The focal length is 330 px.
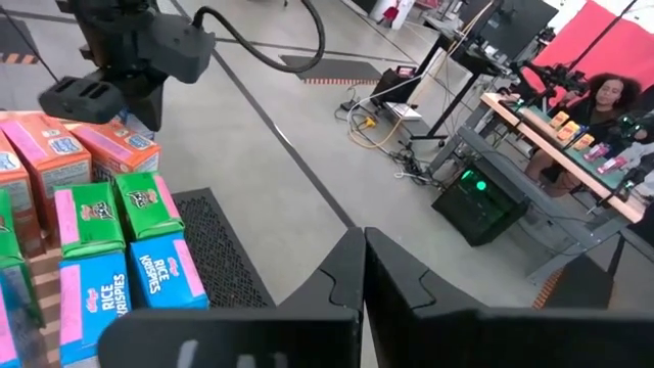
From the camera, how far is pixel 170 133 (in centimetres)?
203.0

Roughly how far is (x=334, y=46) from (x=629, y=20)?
3.123 m

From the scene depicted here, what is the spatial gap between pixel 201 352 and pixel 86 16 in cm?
35.2

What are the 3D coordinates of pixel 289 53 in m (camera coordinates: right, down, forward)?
(-0.472, -1.478, 3.683)

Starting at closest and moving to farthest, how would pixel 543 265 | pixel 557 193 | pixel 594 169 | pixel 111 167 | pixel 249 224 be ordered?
pixel 111 167 < pixel 249 224 < pixel 594 169 < pixel 543 265 < pixel 557 193

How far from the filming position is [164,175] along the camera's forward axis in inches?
70.37

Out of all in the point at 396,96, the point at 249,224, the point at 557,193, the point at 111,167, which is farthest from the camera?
the point at 396,96

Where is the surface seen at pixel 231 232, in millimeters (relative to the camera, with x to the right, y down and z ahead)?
(-305, 142, 1002)

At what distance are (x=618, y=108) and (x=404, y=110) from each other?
5.766 ft

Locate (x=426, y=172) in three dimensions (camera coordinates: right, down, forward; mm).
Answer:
(853, -122, 2975)

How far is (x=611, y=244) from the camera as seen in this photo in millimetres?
3665

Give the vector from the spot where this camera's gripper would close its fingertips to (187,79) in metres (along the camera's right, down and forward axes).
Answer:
(-0.153, -0.123, 0.214)

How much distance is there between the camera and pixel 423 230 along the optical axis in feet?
7.900

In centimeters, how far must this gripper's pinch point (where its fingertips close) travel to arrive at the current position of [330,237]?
188.2

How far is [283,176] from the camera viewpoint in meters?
2.195

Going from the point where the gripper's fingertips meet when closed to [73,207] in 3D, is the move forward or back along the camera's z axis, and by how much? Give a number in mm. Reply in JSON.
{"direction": "forward", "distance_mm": 157}

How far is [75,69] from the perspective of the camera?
6.723 feet

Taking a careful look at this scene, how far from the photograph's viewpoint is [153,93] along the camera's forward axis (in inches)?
13.70

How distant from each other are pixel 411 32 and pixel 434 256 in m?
5.708

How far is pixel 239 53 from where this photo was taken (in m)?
3.208

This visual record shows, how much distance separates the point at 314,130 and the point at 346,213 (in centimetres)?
89.7

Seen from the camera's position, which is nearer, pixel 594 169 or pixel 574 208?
pixel 594 169

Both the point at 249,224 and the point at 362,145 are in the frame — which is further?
the point at 362,145

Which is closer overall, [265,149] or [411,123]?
[265,149]

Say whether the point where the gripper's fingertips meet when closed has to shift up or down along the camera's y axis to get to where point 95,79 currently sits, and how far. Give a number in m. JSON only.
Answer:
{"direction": "up", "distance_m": 0.115}

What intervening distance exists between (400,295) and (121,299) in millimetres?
243

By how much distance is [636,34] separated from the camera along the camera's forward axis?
3063 millimetres
